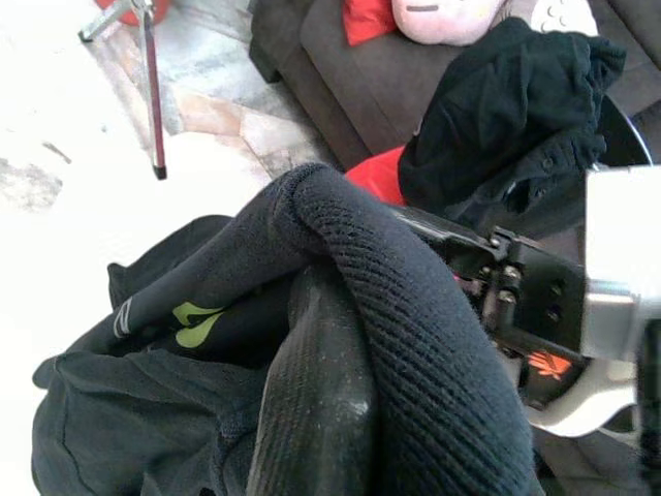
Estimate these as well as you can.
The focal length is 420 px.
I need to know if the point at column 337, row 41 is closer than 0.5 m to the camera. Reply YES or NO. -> NO.
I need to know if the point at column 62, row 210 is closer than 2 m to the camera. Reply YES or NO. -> YES.
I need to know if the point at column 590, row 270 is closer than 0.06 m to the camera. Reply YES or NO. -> NO.
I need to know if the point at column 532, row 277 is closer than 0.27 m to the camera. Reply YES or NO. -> YES.
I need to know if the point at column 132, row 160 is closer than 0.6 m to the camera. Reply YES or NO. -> NO.
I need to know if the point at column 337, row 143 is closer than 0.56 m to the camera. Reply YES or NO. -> NO.
